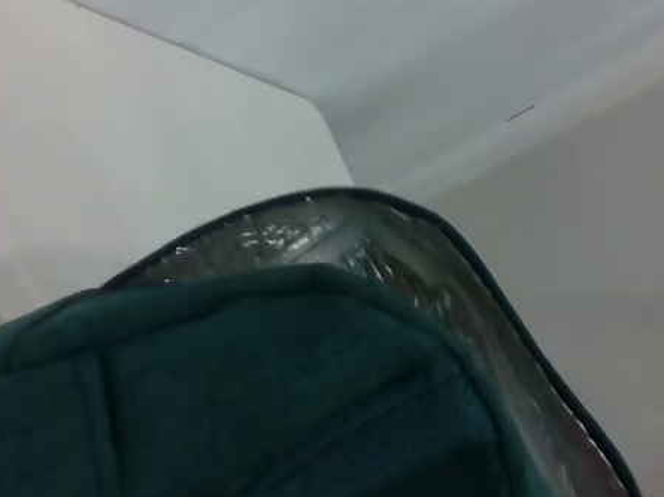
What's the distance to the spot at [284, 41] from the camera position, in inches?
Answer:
About 26.8 inches.
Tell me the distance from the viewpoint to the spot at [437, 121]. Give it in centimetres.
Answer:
107.5 centimetres, roughly.
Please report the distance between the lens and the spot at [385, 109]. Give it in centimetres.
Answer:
It's 95.0 centimetres away.
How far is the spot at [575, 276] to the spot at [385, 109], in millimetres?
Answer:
Somewhere around 602 millimetres.
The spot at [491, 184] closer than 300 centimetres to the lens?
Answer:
yes
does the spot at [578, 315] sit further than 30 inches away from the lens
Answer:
yes
